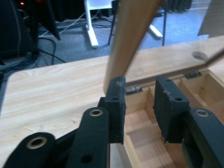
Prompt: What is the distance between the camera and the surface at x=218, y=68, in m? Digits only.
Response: 0.41

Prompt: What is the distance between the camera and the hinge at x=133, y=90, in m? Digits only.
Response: 0.27

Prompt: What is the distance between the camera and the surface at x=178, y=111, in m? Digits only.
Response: 0.07

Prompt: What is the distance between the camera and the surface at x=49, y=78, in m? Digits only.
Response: 0.41

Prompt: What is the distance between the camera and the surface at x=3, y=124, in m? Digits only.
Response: 0.32

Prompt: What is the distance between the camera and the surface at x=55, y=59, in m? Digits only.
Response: 1.45

